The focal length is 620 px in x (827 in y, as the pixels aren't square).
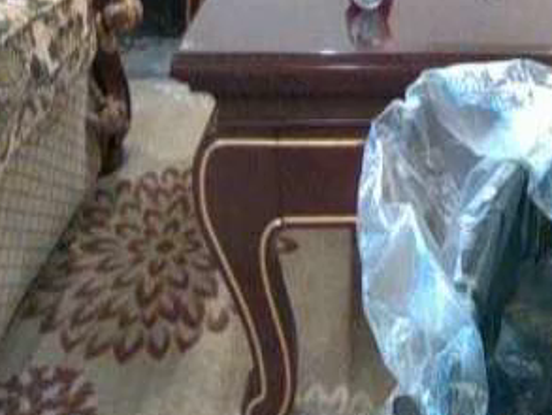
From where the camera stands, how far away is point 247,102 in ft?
2.71

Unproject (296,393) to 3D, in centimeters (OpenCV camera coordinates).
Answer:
(4.2, 24.9, 111.5)

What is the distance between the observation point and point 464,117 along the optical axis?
0.20 m

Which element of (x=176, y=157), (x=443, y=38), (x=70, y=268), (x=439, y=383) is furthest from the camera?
(x=176, y=157)

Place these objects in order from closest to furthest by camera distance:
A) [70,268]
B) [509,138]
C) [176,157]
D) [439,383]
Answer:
[439,383] < [509,138] < [70,268] < [176,157]

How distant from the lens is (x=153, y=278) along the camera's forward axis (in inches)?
54.71

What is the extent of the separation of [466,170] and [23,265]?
47.63 inches

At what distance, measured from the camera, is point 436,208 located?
198mm

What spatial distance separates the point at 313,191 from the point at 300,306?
43.7cm

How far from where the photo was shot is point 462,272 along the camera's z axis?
17.5 cm

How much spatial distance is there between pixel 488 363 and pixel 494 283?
20mm

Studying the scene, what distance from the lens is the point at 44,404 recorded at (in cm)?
117.3

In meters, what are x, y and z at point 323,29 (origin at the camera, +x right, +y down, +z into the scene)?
(0.066, -0.180, 0.825)

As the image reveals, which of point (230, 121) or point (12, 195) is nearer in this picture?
point (230, 121)

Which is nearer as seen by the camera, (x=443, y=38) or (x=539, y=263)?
(x=539, y=263)

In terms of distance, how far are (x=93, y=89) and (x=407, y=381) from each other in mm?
1453

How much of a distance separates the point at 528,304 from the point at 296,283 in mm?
1143

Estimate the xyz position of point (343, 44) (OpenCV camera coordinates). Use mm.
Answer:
(89, -157, 785)

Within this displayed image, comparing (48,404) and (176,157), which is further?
(176,157)

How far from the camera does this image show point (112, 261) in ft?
4.72

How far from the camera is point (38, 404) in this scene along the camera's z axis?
1.17m

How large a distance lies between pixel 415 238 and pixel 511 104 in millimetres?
48

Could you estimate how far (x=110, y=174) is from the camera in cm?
169.6
